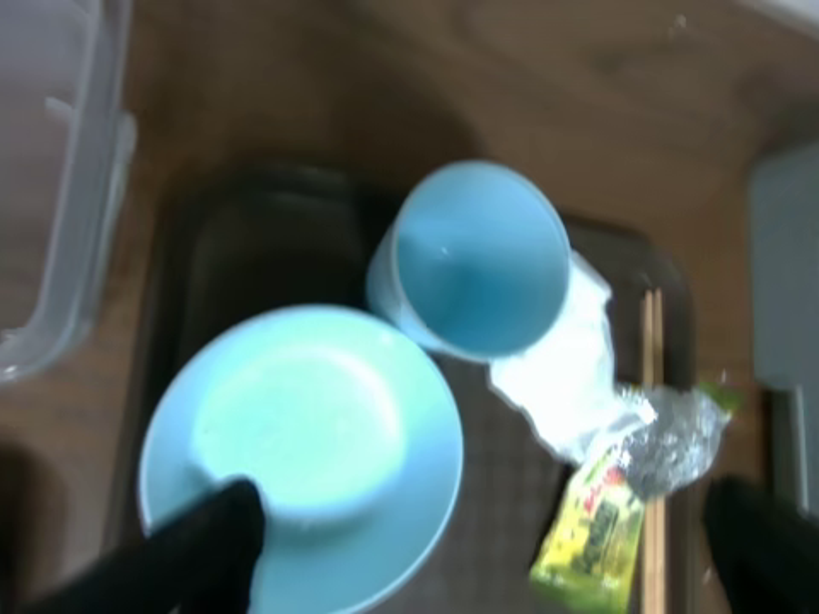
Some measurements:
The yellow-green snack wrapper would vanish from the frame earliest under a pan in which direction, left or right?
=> left
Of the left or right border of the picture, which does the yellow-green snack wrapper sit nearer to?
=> right
